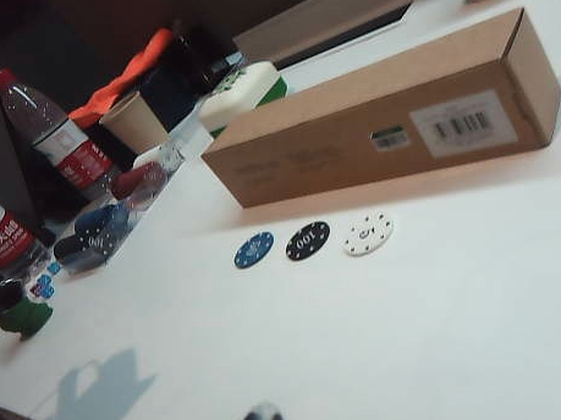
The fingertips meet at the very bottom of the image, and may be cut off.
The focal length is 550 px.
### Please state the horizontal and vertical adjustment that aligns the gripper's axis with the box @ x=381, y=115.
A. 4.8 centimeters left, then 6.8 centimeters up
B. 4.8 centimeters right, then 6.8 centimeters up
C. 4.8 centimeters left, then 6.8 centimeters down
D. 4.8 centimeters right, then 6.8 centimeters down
D

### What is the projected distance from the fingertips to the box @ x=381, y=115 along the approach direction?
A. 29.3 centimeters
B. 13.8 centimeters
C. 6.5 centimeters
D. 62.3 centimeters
A

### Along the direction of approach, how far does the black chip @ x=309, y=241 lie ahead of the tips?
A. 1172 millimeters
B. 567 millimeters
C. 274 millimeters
C

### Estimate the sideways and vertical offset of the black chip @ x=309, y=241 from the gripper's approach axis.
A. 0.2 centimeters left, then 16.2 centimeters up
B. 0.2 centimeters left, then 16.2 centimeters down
B

